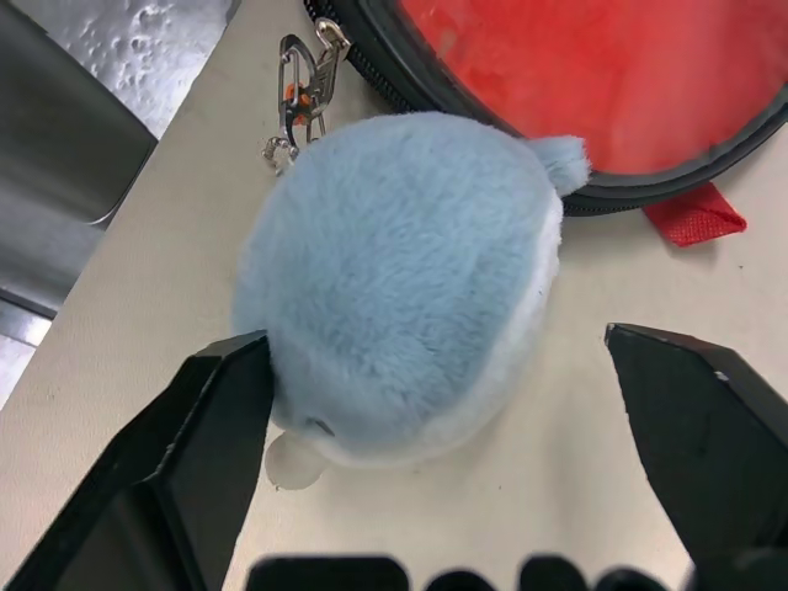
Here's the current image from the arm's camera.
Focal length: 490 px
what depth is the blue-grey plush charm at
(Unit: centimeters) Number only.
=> 8.5
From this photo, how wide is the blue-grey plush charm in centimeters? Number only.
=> 5.9
